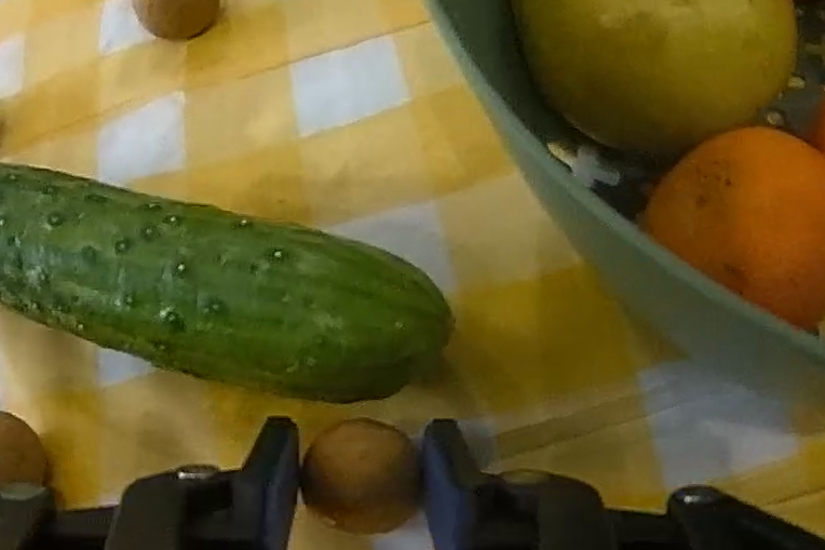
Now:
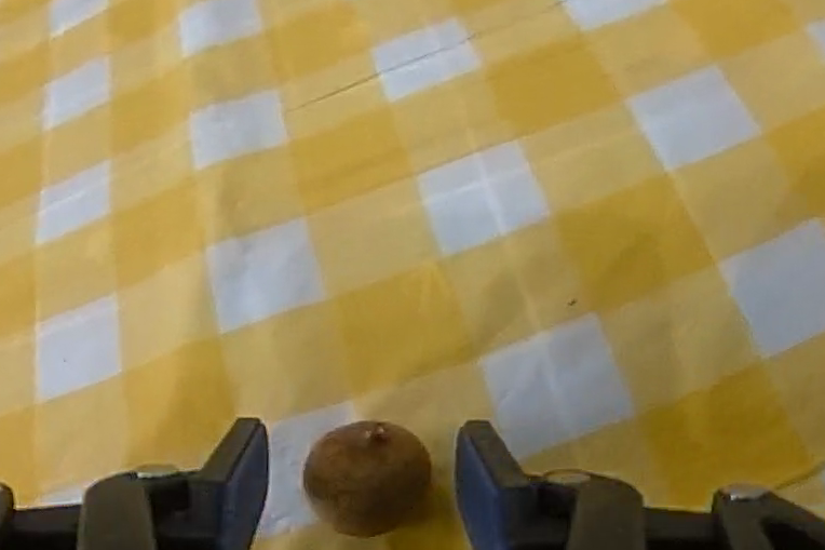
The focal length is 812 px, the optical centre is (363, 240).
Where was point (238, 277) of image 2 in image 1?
out of view
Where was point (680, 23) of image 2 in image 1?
out of view
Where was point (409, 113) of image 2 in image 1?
out of view
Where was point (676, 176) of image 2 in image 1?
out of view
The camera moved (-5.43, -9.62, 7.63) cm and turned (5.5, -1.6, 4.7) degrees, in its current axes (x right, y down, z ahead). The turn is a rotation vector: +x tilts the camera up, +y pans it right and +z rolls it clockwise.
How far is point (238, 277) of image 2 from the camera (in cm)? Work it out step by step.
In image 1: out of view, so can't triangulate
Depth by eye ≈ 21.2 cm
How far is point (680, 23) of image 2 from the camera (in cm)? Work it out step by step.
In image 1: out of view, so can't triangulate
Depth by eye ≈ 21.4 cm
